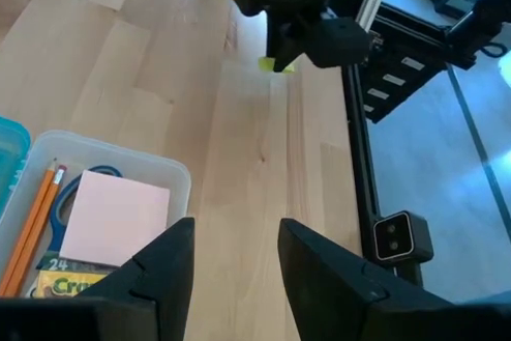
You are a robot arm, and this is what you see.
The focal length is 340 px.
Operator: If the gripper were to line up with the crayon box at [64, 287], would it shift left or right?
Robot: Pretty sure it's left.
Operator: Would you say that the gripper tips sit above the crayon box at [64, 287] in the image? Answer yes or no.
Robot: Yes.
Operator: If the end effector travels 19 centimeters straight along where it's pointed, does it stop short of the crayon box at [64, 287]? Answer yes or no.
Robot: No.
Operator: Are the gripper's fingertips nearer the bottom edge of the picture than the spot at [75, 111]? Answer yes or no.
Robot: Yes.
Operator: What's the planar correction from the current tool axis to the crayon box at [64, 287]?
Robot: It's 10.5 centimeters to the left and 8.8 centimeters down.
